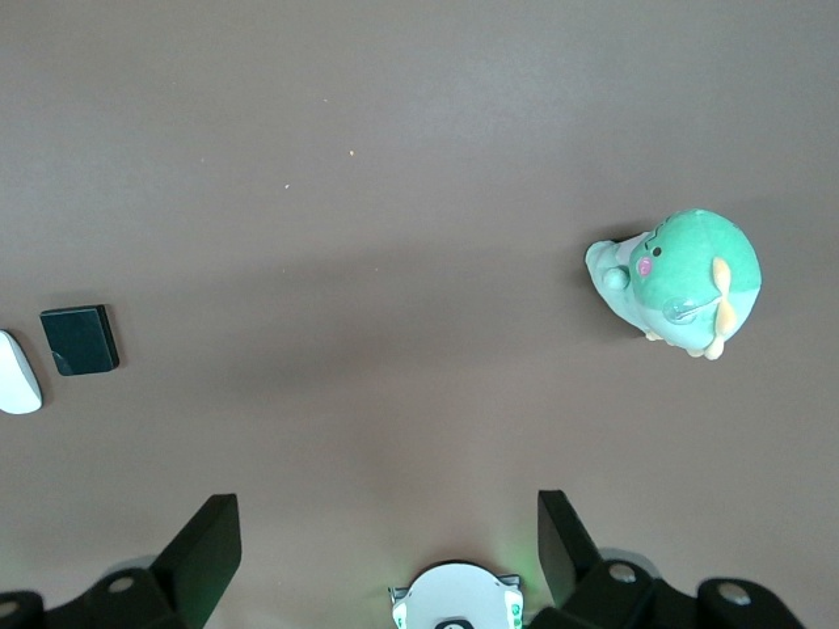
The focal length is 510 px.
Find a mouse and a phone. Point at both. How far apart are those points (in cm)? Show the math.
Mouse: at (17, 372), depth ≈ 62.7 cm
Phone: at (80, 341), depth ≈ 61.1 cm
Difference across the image ≈ 9.9 cm
Depth difference = 62.7 − 61.1 = 1.6 cm
Distance = √(difference across the image² + depth difference²) = √(9.9² + 1.6²) = 10.0 cm
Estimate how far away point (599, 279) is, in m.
0.535
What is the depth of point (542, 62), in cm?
52.7
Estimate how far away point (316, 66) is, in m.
0.534
